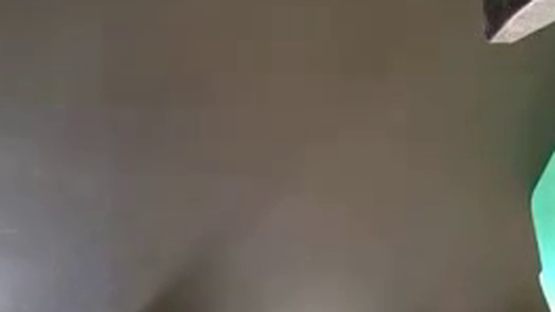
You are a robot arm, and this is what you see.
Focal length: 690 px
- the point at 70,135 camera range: 30.9 cm
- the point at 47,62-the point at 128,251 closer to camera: the point at 47,62
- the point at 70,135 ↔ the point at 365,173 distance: 13.3 cm
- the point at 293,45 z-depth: 28.2 cm
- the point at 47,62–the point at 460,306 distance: 23.5 cm
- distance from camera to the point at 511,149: 30.5 cm
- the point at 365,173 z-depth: 31.4 cm
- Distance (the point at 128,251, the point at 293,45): 13.7 cm
